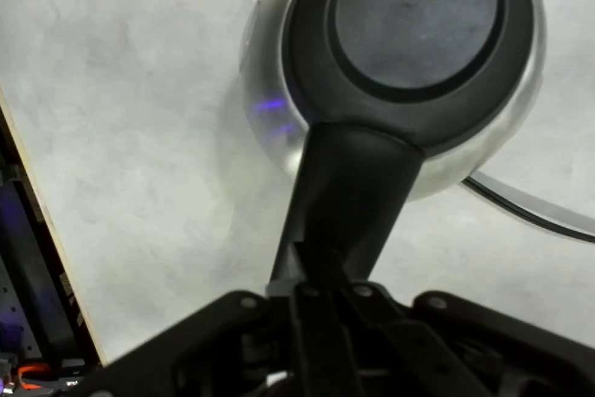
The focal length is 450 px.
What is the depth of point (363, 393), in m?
0.079
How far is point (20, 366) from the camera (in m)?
0.528
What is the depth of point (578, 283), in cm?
37.2
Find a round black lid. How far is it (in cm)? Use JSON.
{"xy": [406, 66], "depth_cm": 15.0}
